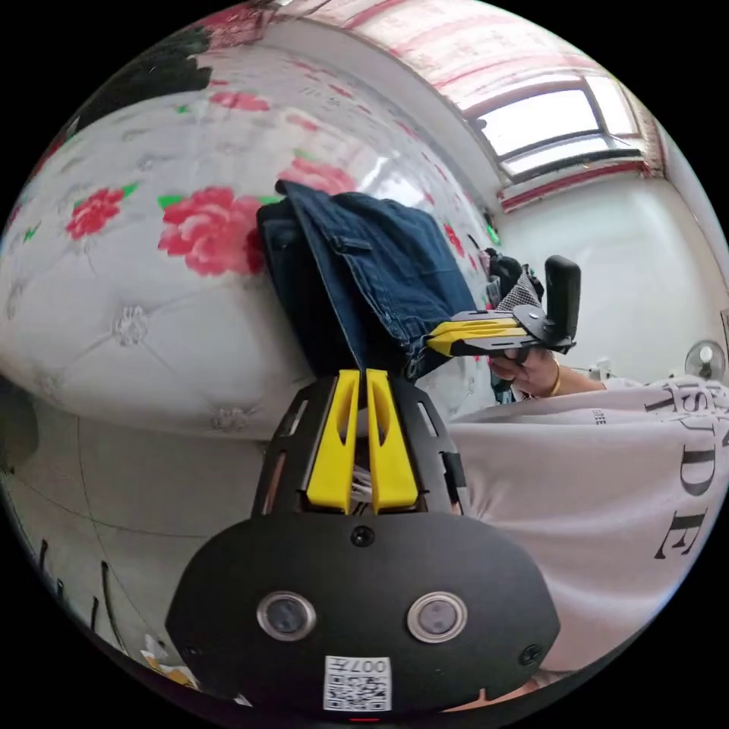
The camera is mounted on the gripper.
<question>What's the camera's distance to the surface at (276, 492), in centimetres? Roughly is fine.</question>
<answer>6 cm</answer>
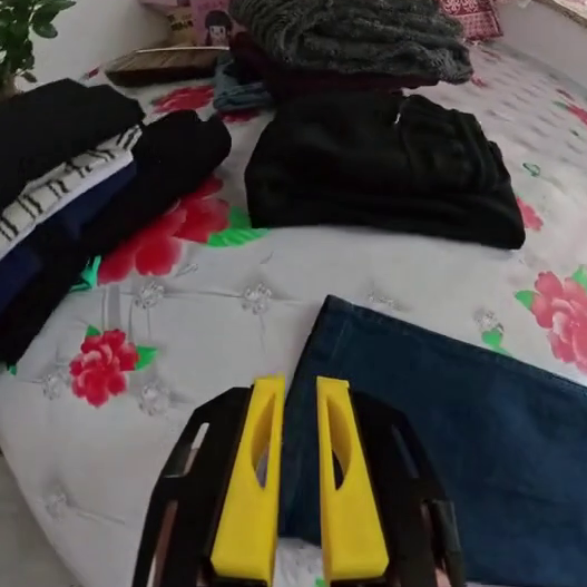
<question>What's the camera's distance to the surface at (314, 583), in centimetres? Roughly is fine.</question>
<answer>18 cm</answer>
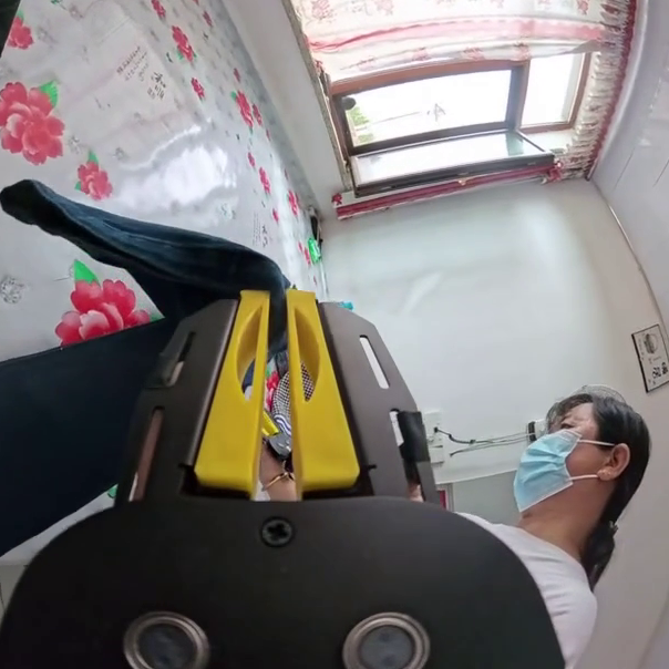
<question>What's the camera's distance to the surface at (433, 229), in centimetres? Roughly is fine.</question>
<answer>255 cm</answer>
